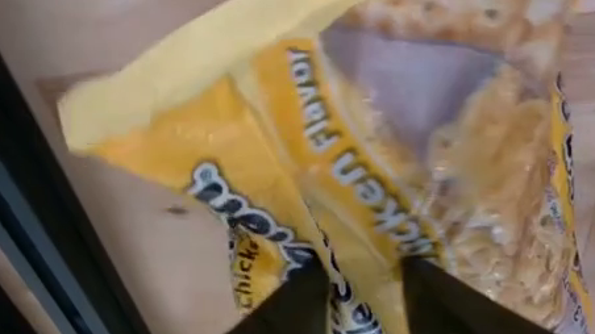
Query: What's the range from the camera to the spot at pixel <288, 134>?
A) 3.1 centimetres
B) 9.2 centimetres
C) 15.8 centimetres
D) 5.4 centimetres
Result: B
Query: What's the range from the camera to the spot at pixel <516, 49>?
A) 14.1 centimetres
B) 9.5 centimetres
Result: B
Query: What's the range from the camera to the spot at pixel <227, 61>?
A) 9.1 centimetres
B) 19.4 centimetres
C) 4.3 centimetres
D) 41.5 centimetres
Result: A
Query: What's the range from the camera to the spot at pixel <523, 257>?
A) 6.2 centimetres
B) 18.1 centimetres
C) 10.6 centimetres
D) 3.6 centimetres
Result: C
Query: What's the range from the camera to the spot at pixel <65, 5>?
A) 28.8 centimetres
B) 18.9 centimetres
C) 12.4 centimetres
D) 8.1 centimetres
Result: C
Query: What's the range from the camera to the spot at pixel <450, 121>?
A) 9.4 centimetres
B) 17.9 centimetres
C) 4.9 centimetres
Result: A
